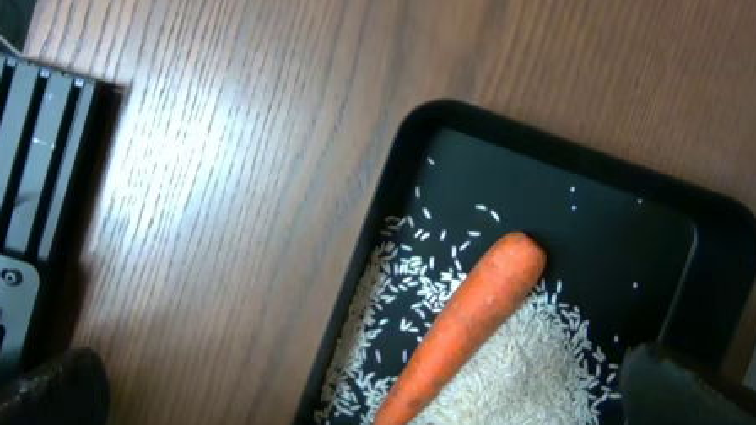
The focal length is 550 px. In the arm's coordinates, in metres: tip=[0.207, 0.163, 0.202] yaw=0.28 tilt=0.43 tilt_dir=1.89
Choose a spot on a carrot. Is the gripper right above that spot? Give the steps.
Carrot: at (490, 295)
Going straight down, the gripper lands at: (369, 237)
Gap right in the image ≈ 0.062 m
Gap up in the image ≈ -0.028 m
Image right, in the arm's axes = (cos(yaw), sin(yaw)) = (cos(0.28), sin(0.28)) = (0.961, 0.276)
Image up, in the arm's axes = (-sin(yaw), cos(yaw)) = (-0.276, 0.961)
Move = gap right * image right + gap up * image up = 0.062 * (0.961, 0.276) + (-0.028) * (-0.276, 0.961) = (0.067, -0.010) m
New position = tip + move = (0.207, 0.163) + (0.067, -0.010) = (0.274, 0.153) m
Distance to move = sqrt(0.067^2 + (-0.010)^2) = 0.068 m
Lined up (within 0.02 m)? 0.068 >= 0.02, so no
